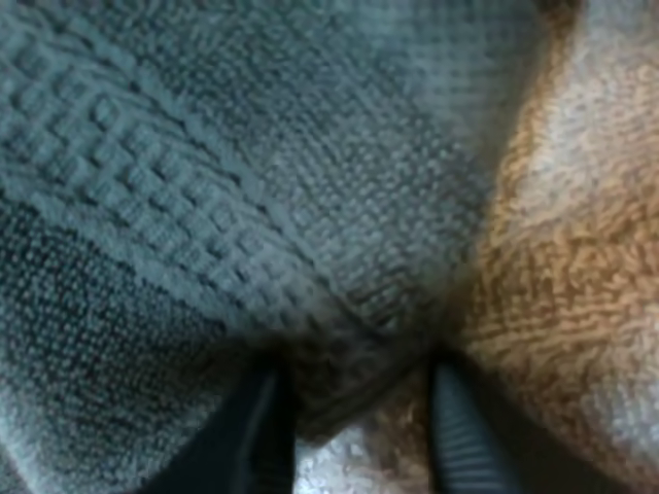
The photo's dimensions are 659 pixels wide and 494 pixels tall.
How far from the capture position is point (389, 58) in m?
0.143

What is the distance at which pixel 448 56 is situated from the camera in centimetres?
14.1

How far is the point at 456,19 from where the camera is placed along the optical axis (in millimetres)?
140

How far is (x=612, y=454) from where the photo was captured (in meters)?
0.148
